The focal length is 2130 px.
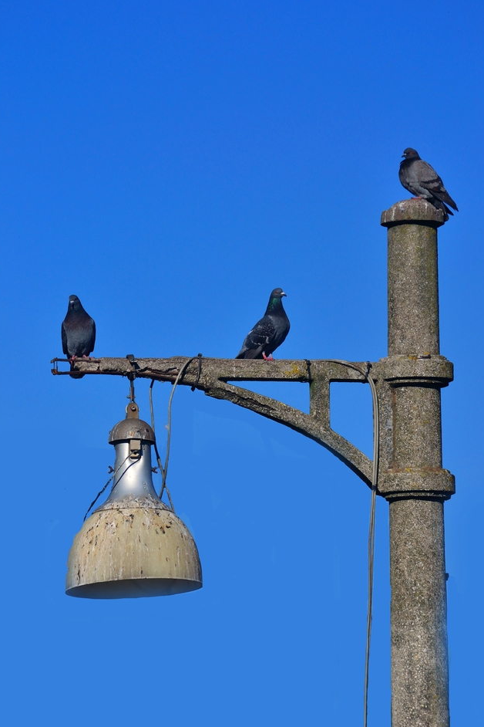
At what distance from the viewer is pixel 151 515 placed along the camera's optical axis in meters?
7.60

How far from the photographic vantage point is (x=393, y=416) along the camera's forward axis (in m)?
8.56

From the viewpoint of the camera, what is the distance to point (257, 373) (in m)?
8.70

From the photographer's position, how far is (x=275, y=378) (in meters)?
8.69

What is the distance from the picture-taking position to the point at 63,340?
20.2 m

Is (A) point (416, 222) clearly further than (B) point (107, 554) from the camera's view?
Yes

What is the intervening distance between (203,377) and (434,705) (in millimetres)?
1654

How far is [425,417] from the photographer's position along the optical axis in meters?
8.45

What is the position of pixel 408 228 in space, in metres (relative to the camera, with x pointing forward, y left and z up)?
(8.89, -0.69, 0.56)

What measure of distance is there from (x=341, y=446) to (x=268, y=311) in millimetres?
6299

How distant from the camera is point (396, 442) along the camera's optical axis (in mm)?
8515

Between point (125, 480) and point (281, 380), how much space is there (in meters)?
1.04

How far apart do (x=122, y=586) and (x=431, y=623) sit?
49.8 inches

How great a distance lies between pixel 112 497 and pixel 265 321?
22.1ft

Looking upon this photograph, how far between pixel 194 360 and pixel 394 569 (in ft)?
3.88

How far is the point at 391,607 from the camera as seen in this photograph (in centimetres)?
827

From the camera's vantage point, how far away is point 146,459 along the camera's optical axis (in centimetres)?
805

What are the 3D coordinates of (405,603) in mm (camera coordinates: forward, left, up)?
(8133, -627, -919)

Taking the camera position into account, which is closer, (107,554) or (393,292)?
(107,554)

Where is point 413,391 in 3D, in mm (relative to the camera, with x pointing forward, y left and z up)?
(8514, -687, -113)
